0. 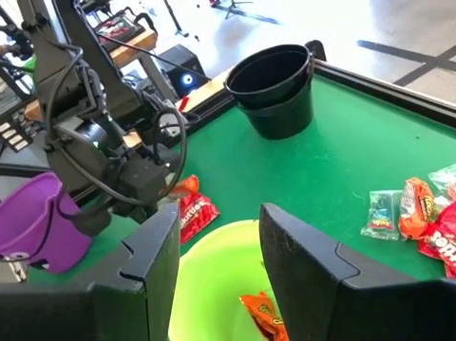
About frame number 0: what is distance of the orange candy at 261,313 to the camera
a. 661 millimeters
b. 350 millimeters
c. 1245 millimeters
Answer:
b
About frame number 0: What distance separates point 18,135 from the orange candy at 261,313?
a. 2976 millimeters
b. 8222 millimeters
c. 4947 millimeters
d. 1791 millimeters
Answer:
d
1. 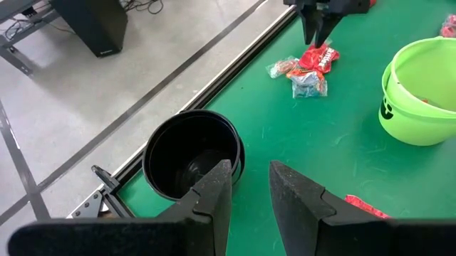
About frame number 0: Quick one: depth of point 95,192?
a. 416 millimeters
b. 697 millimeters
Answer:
b
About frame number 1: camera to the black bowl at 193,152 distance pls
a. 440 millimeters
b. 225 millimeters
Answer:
a
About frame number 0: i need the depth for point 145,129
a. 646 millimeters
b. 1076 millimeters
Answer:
a
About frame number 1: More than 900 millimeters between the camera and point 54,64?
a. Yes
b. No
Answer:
a
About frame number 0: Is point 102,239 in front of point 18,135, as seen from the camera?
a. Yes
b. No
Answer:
a
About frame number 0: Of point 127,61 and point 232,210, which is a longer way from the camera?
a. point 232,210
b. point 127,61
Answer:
b
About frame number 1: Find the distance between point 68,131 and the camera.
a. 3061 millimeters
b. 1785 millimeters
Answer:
b
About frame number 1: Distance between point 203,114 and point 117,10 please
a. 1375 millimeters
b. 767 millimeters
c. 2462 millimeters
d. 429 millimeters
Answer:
c
